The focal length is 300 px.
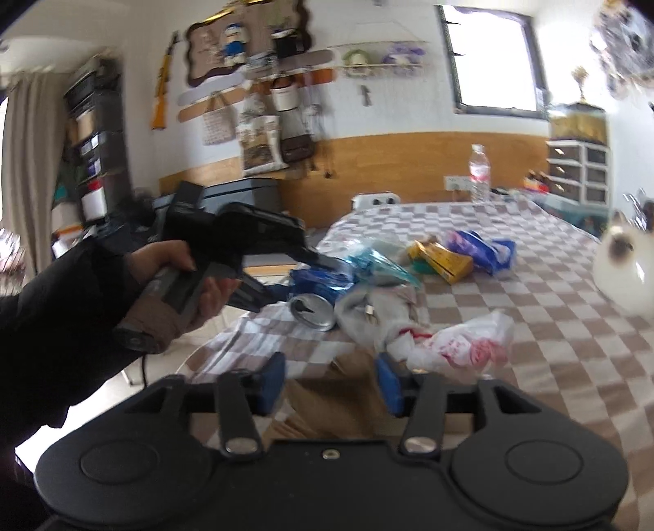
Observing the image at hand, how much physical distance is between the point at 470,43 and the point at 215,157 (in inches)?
72.31

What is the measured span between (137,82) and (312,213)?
1.729m

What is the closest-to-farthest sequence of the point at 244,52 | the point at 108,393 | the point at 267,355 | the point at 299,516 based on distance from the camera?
the point at 299,516 → the point at 267,355 → the point at 108,393 → the point at 244,52

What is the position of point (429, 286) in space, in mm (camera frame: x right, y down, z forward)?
(133, 4, 410)

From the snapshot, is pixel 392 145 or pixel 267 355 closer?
pixel 267 355

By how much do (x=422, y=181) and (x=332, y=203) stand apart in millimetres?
550

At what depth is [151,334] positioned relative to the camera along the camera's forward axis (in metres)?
0.191

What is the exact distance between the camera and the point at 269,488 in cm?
4.5

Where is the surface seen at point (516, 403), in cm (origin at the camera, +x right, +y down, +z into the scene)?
(5.3, 3.5, 7.2)

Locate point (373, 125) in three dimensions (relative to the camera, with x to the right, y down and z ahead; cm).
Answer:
(22.8, -90.9, 157.2)

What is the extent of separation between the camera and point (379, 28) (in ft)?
4.317

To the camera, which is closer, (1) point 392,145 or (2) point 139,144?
(1) point 392,145

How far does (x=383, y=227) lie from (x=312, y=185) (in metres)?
1.113

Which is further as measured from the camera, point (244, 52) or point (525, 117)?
point (244, 52)

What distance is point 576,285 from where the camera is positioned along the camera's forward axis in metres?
0.346

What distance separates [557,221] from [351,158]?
125.2cm

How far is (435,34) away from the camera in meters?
1.266

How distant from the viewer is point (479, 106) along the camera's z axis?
1415 millimetres

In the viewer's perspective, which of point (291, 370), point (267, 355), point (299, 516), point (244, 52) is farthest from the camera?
point (244, 52)

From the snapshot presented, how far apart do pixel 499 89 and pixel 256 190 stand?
1.595 m

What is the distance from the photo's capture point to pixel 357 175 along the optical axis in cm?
170.1

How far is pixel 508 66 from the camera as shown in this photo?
1.303 metres

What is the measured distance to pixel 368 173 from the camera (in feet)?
5.526
